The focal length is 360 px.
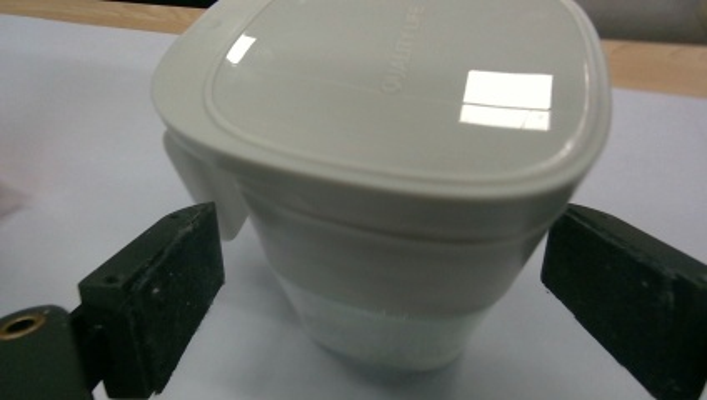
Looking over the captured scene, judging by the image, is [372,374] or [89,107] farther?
[89,107]

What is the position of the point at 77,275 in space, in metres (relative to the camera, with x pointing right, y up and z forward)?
(-0.137, -0.038, 0.180)

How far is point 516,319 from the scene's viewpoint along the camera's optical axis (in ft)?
0.491

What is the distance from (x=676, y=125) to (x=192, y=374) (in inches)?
10.97

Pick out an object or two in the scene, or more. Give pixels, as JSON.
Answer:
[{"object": "jug", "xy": [384, 175]}]

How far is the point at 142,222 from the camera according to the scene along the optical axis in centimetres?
19.6

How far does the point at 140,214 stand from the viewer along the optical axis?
0.655 feet

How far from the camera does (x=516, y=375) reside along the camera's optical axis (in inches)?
5.40

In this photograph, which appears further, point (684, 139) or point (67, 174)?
point (67, 174)

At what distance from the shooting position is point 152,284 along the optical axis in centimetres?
6.5

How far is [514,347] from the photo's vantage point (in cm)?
14.3

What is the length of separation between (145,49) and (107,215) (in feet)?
0.571

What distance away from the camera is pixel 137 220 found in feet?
0.647

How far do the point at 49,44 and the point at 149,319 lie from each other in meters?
0.385

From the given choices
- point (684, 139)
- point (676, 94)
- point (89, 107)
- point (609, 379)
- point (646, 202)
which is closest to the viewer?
point (609, 379)

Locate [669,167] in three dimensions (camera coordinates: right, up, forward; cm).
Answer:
(16.5, 1.7, 18.7)

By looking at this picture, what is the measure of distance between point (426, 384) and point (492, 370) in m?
0.026

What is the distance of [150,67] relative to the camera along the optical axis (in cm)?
28.5
